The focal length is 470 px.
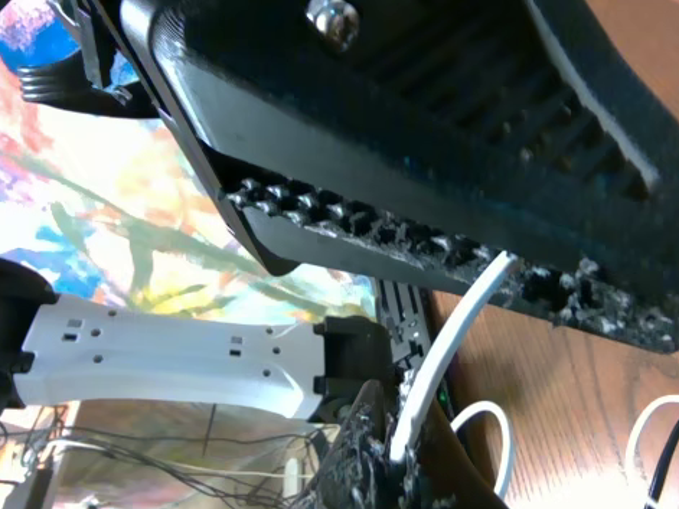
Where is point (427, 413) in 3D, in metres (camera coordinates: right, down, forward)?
(0.014, 0.025, 0.073)

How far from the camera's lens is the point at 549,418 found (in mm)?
383

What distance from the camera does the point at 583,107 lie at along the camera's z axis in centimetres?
5.8

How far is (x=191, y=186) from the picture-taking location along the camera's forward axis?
3.119ft

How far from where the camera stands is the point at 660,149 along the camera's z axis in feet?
0.18

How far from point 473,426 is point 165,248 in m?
0.84

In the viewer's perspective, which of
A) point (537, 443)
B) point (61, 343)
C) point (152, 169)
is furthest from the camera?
point (152, 169)

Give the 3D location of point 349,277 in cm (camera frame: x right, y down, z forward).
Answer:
(2.8, 5.8, 118.5)

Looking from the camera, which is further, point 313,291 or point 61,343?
point 313,291

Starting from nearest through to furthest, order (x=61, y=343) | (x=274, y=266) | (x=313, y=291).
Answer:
(x=274, y=266) < (x=61, y=343) < (x=313, y=291)

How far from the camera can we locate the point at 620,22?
50.5 cm

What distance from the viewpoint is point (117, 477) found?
4.829 feet

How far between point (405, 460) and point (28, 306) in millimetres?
329

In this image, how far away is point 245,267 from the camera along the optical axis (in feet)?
3.75

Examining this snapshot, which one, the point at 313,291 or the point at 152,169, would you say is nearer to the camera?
the point at 152,169

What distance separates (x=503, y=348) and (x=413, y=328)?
10.2 cm

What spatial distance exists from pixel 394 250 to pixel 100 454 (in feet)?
4.96

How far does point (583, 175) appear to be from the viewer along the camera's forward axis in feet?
0.17

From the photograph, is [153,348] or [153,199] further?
[153,199]

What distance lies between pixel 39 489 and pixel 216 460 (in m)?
0.59

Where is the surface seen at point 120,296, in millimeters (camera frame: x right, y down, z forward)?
(-528, 101, 1185)

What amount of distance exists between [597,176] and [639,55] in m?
0.54

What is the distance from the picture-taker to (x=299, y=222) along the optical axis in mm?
82
